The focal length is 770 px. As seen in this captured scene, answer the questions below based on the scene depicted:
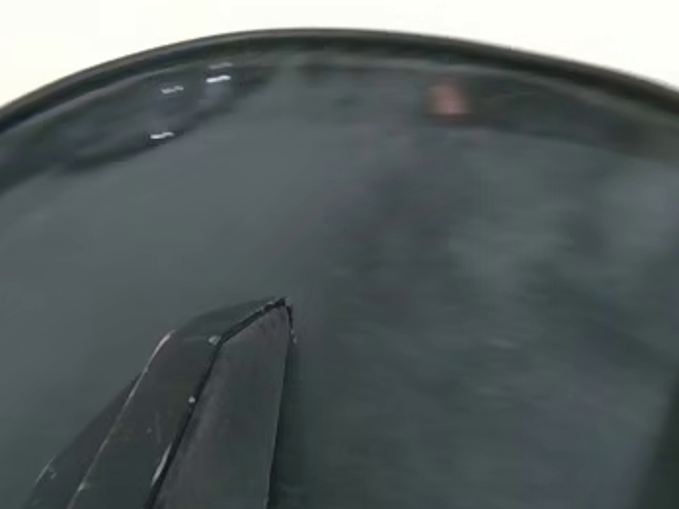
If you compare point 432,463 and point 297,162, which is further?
point 297,162

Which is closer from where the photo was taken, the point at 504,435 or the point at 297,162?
the point at 504,435

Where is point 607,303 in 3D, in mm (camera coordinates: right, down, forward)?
(39, 7, 108)

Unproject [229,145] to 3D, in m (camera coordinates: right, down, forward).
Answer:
(-0.020, -0.020, 0.145)

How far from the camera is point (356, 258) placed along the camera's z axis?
122 mm

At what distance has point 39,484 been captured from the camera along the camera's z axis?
0.217 feet

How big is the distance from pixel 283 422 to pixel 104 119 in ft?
0.256

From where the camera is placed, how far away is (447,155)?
0.438 feet

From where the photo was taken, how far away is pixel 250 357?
89 millimetres

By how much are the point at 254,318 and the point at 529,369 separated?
0.039 meters

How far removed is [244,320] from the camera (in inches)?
3.59

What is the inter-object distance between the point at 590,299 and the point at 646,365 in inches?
0.53

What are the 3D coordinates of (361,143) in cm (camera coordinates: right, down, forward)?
(0.4, -2.0, 13.9)

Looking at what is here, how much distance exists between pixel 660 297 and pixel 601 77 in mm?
51

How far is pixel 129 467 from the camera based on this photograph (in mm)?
65

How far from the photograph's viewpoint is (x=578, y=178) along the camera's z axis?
12.4 cm

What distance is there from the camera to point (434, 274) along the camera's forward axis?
11.8 centimetres

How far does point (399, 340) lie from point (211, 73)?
2.92 inches

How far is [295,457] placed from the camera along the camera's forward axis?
3.96 inches

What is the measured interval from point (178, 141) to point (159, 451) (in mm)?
91
